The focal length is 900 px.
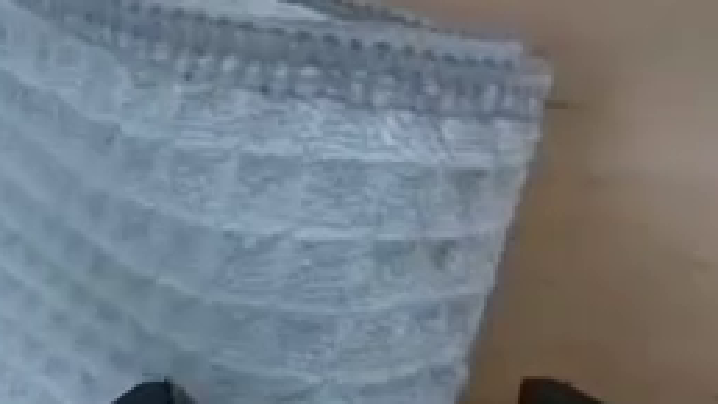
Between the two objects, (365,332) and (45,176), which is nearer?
(365,332)

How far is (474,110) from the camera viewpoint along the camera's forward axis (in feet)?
0.324

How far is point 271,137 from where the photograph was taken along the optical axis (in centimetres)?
10.1

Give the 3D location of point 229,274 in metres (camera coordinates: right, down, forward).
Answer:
(-0.015, 0.009, 0.105)

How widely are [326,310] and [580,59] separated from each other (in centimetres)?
4.2

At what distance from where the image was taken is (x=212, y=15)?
0.107 meters

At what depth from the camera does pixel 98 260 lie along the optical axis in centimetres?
12.1

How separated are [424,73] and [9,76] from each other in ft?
0.218

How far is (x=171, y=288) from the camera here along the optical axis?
111 mm

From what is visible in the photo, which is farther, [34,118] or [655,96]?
[34,118]

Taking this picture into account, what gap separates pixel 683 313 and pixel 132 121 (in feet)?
0.227

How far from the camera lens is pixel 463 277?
104mm

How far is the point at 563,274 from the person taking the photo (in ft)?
0.368

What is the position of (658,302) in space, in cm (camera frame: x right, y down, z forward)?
(3.4, 1.2, 10.7)

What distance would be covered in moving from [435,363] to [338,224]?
0.020 m

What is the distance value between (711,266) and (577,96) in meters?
0.024

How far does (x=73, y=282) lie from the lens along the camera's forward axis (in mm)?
126

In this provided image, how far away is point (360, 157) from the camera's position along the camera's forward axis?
0.323 feet

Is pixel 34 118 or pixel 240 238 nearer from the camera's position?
pixel 240 238

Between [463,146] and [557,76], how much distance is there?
0.019 m

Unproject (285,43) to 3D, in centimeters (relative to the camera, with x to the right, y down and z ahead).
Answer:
(-0.8, -1.7, 10.1)
